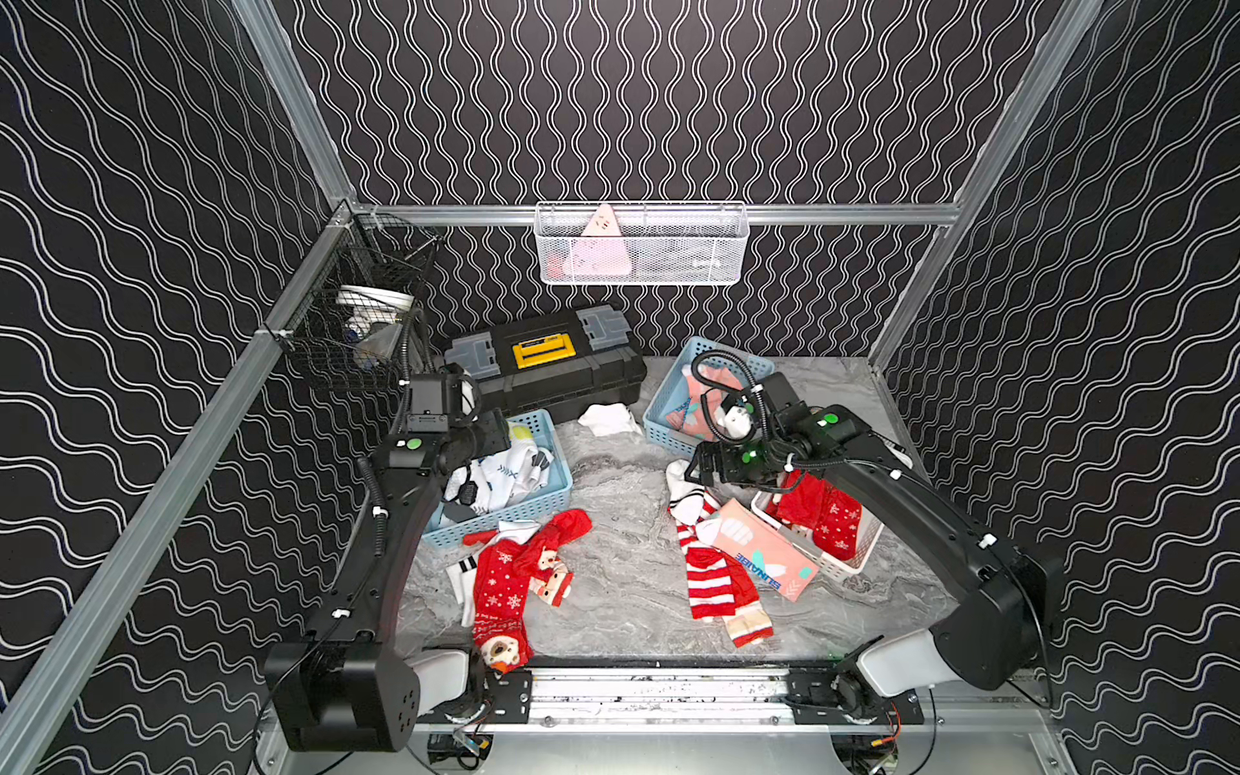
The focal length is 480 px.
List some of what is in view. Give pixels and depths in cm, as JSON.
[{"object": "pink triangle card", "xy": [600, 250], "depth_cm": 88.2}]
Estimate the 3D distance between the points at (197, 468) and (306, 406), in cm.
26.9
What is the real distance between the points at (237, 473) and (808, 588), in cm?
91.4
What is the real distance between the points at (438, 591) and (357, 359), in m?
0.43
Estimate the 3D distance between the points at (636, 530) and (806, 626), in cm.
34.0
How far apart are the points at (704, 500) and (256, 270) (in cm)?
82.3
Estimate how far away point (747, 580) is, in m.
0.88
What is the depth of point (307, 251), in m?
0.84
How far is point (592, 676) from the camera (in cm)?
79.1
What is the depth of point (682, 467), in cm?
101.1
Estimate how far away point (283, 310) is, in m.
0.75
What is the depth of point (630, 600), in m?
0.86
